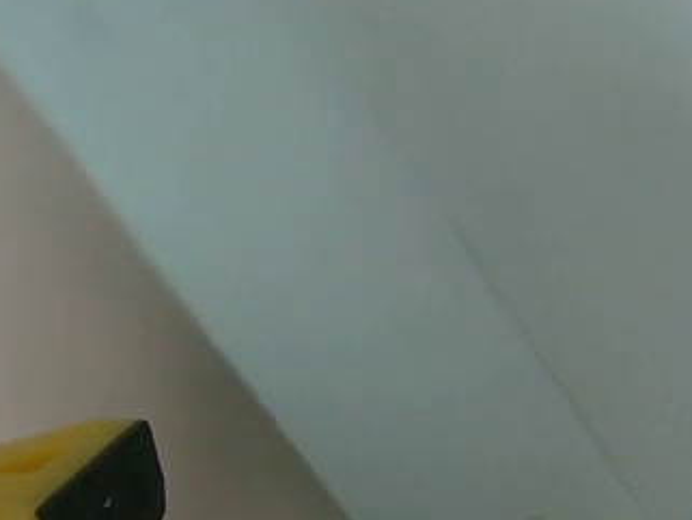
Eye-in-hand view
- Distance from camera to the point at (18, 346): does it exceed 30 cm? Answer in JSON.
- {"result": false}
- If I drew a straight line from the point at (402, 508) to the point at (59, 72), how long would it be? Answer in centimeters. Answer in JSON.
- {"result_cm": 7.5}
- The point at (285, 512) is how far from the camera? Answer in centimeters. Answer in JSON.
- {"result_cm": 16.5}
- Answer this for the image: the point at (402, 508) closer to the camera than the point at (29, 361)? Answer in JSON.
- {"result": true}
